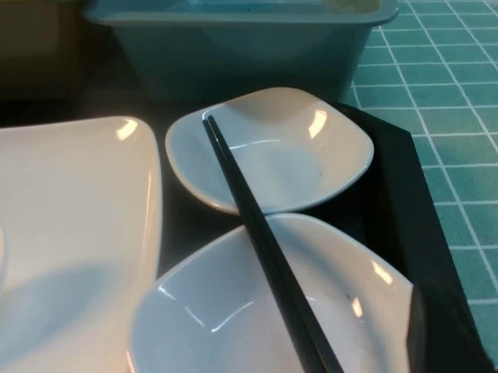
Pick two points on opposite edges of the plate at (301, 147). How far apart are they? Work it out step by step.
Physical size ≈ 12.3 cm
Opposite edges: (181, 182), (355, 125)
Apparent size = √((355 − 181)² + (182 − 125)²) = 183 px
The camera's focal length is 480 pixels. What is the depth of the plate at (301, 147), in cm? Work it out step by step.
Depth = focal length × physical size ÷ apparent size = 480 × 12.3 ÷ 183 = 32.3 cm
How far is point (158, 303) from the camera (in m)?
0.234
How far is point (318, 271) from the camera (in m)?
0.260
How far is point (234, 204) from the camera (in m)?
0.282
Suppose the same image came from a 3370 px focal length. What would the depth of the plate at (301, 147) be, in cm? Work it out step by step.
Depth = focal length × physical size ÷ apparent size = 3370 × 12.3 ÷ 183 = 226.5 cm
